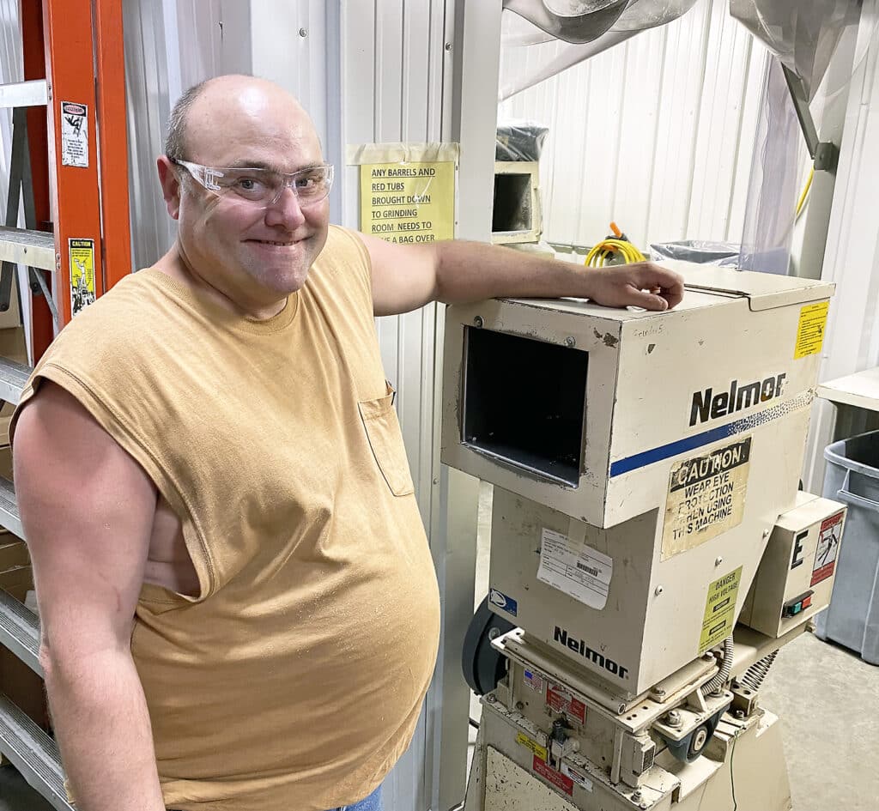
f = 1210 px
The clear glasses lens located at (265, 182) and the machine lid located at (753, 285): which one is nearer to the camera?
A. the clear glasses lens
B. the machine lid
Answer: A
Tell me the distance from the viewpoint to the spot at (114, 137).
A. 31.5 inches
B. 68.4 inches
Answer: B
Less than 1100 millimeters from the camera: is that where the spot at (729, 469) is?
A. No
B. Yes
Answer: A
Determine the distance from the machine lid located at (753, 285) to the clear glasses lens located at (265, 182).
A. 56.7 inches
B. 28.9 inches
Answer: B
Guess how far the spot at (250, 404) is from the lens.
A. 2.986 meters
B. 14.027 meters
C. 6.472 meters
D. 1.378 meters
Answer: D
